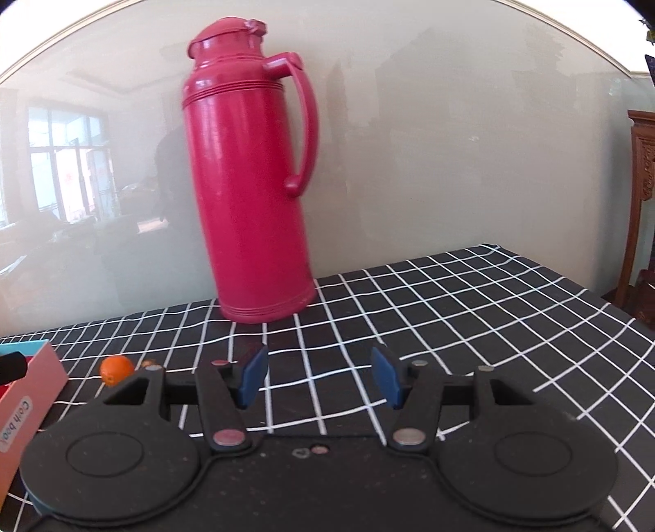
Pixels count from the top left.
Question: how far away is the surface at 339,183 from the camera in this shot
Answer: 44.8 centimetres.

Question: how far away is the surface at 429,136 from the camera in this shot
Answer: 44.4 centimetres.

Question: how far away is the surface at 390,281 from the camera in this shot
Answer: 42.4 centimetres.

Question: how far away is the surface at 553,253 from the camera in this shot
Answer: 57.5 centimetres.

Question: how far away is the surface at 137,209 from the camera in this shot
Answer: 40.7 centimetres.

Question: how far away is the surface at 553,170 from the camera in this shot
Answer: 50.4 centimetres.

